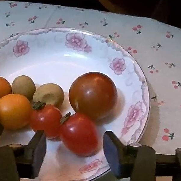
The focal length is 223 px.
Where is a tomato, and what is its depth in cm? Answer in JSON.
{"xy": [79, 134], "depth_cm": 16.5}
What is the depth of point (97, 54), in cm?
24.2
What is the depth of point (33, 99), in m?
0.20
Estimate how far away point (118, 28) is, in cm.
29.7
